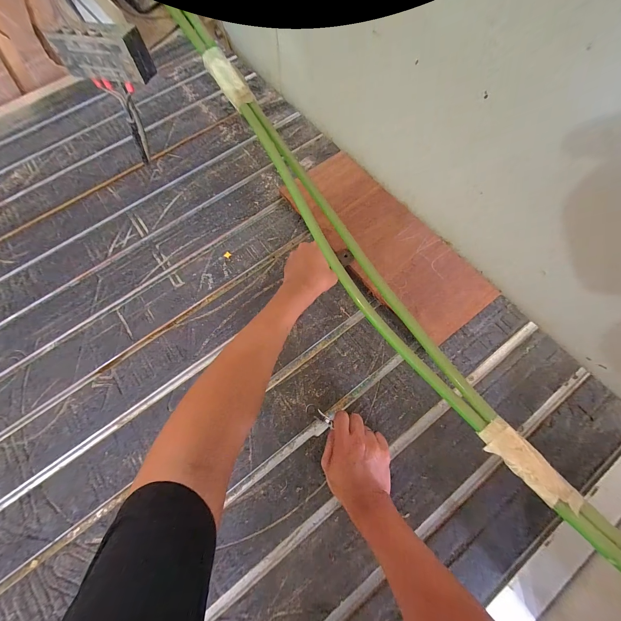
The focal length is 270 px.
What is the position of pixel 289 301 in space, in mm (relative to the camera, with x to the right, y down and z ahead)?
(-29, -13, 373)

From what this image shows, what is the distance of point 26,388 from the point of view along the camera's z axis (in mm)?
479

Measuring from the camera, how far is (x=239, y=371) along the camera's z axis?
0.284 meters

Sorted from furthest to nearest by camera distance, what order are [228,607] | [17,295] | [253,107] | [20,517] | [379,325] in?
[17,295] → [20,517] → [228,607] → [253,107] → [379,325]

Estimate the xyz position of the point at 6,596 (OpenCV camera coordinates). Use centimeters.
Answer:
(-42.7, 40.2, 38.4)

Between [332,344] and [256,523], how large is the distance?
289 millimetres

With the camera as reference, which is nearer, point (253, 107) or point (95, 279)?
point (253, 107)

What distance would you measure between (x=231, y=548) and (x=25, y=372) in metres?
0.470

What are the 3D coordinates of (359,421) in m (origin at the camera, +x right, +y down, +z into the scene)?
(0.074, 0.167, 0.413)

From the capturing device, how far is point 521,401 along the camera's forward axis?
0.441 metres

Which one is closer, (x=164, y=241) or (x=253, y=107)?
(x=253, y=107)

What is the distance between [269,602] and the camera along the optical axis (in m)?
0.367

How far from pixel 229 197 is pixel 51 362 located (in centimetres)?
46.3

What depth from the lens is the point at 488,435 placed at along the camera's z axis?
16.6 cm

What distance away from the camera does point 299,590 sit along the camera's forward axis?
37.0cm

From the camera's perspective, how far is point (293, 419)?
0.443 m

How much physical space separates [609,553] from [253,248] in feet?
1.817

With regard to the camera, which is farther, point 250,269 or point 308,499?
point 250,269

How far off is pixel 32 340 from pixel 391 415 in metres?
0.663

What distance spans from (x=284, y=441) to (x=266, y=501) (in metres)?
0.084

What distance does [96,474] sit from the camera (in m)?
0.427

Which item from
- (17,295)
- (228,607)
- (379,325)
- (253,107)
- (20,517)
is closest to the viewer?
(379,325)

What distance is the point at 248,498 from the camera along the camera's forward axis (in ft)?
1.341
